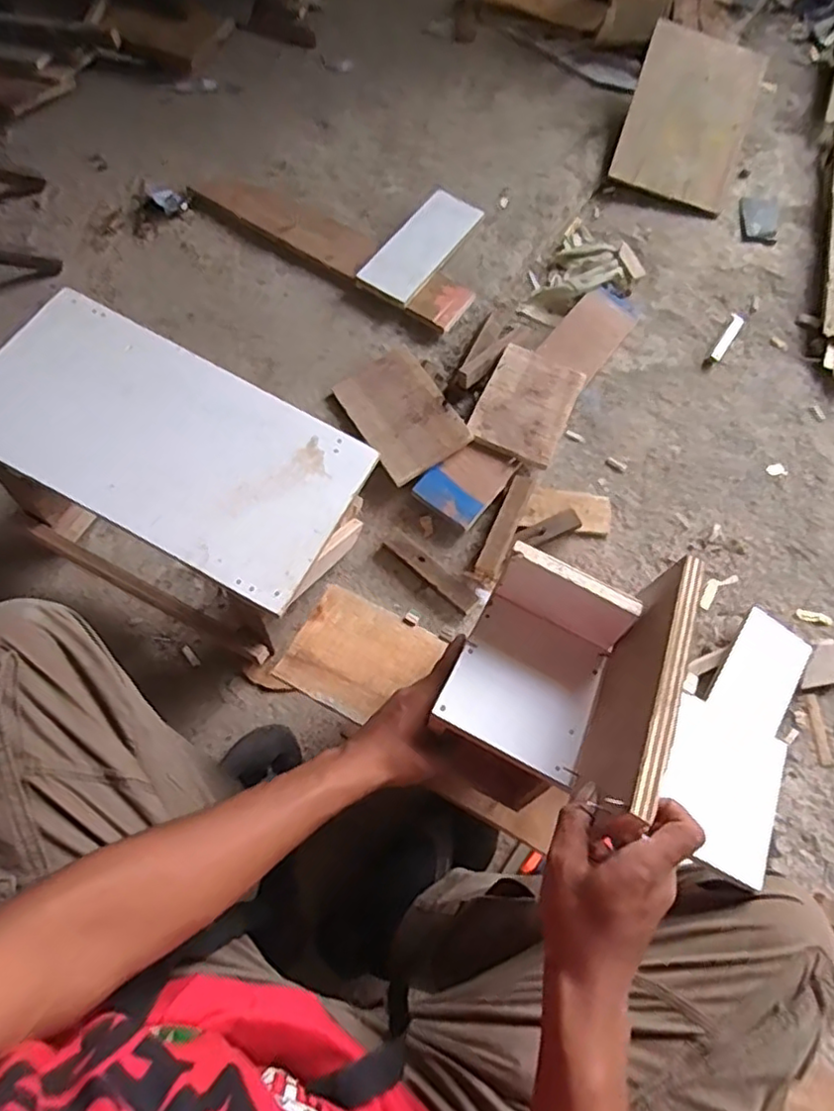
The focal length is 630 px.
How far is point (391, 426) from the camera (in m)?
1.000
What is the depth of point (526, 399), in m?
1.032
